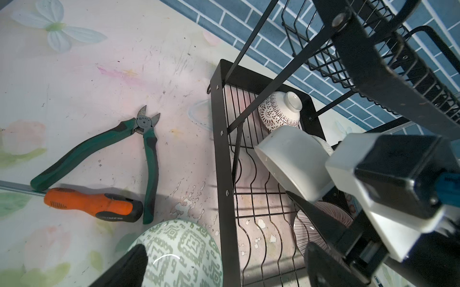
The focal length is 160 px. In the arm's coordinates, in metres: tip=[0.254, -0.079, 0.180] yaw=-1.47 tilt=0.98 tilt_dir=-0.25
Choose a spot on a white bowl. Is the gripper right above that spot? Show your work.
White bowl: at (291, 159)
Where the gripper would land: (167, 243)
Gap right in the picture ≈ 0.099 m
Gap up in the picture ≈ 0.080 m
Picture right, in the arm's axes = (cos(yaw), sin(yaw)) = (cos(-1.47), sin(-1.47)) = (0.101, -0.995)
Picture up, in the arm's axes = (-sin(yaw), cos(yaw)) = (0.995, 0.101)
Move = gap right · picture right + gap up · picture up = 0.099 · (0.101, -0.995) + 0.080 · (0.995, 0.101) = (0.090, -0.090) m
Goal = tip + move = (0.254, -0.079) + (0.090, -0.090) = (0.344, -0.169) m
Distance to move = √(0.090² + (-0.090)²) = 0.127 m
Lined up (within 0.02 m)? 0.127 ≥ 0.02, so no
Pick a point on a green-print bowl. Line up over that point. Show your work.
Green-print bowl: at (184, 248)
Where the gripper would land: (167, 243)
Gap right in the picture ≈ 0.023 m
Gap up in the picture ≈ -0.007 m
Picture right, in the arm's axes = (cos(yaw), sin(yaw)) = (cos(-1.47), sin(-1.47)) = (0.101, -0.995)
Picture up, in the arm's axes = (-sin(yaw), cos(yaw)) = (0.995, 0.101)
Move = gap right · picture right + gap up · picture up = 0.023 · (0.101, -0.995) + (-0.007) · (0.995, 0.101) = (-0.005, -0.024) m
Goal = tip + move = (0.254, -0.079) + (-0.005, -0.024) = (0.249, -0.103) m
Distance to move = √((-0.005)² + (-0.024)²) = 0.025 m
Lined up to begin with (within 0.02 m)? 0.025 ≥ 0.02, so no
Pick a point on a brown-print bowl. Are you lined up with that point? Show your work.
Brown-print bowl: at (278, 114)
Where the gripper would land: (167, 243)
Gap right in the picture ≈ 0.198 m
Gap up in the picture ≈ 0.238 m
Picture right, in the arm's axes = (cos(yaw), sin(yaw)) = (cos(-1.47), sin(-1.47)) = (0.101, -0.995)
Picture up, in the arm's axes = (-sin(yaw), cos(yaw)) = (0.995, 0.101)
Move = gap right · picture right + gap up · picture up = 0.198 · (0.101, -0.995) + 0.238 · (0.995, 0.101) = (0.257, -0.173) m
Goal = tip + move = (0.254, -0.079) + (0.257, -0.173) = (0.511, -0.252) m
Distance to move = √(0.257² + (-0.173)²) = 0.310 m
Lined up (within 0.02 m)? 0.310 ≥ 0.02, so no
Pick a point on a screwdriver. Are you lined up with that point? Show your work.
Screwdriver: at (91, 205)
Where the gripper would land: (167, 243)
Gap right in the picture ≈ -0.095 m
Gap up in the picture ≈ 0.040 m
Picture right, in the arm's axes = (cos(yaw), sin(yaw)) = (cos(-1.47), sin(-1.47)) = (0.101, -0.995)
Picture up, in the arm's axes = (-sin(yaw), cos(yaw)) = (0.995, 0.101)
Move = gap right · picture right + gap up · picture up = -0.095 · (0.101, -0.995) + 0.040 · (0.995, 0.101) = (0.030, 0.099) m
Goal = tip + move = (0.254, -0.079) + (0.030, 0.099) = (0.284, 0.020) m
Distance to move = √(0.030² + 0.099²) = 0.103 m
Lined up (within 0.02 m)? 0.103 ≥ 0.02, so no
